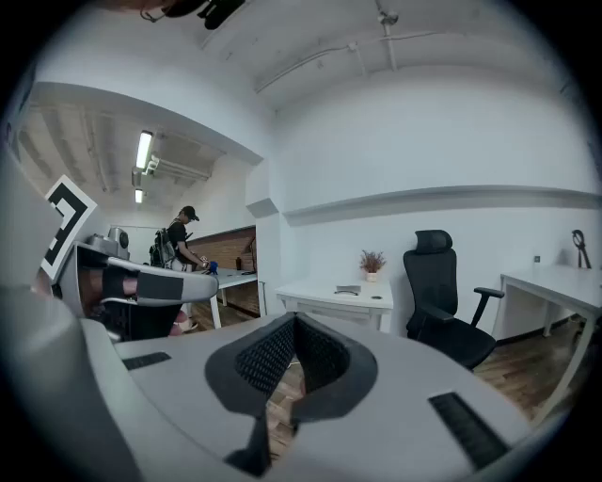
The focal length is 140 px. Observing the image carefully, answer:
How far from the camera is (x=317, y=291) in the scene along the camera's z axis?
957 millimetres

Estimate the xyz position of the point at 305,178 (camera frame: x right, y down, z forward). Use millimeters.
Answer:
(48, -650, 1389)

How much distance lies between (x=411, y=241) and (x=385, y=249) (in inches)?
9.30

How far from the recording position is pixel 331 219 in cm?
139.8

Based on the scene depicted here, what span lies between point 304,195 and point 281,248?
595 millimetres

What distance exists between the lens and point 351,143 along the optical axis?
3.761 feet

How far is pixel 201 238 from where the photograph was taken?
2.770 m

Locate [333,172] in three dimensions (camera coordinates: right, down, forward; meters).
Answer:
(0.309, -0.645, 1.238)

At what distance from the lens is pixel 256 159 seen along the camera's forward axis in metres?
1.489

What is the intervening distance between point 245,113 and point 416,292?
2393 mm

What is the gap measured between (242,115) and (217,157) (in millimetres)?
1720

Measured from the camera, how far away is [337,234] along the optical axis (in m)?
1.369

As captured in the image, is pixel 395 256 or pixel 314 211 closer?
pixel 395 256

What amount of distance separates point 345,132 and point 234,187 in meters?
1.779

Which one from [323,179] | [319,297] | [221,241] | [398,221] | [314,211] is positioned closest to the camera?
[319,297]

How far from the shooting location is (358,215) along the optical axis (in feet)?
4.138

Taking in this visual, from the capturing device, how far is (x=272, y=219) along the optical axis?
5.130 feet

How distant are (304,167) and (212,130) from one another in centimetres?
99.2

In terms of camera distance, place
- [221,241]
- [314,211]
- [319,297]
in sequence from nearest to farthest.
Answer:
1. [319,297]
2. [314,211]
3. [221,241]

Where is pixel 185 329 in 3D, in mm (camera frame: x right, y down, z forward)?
(-1459, 1125, 1336)

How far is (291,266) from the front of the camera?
1585mm

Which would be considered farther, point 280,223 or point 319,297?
point 280,223

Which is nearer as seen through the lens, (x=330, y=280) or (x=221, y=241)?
(x=330, y=280)
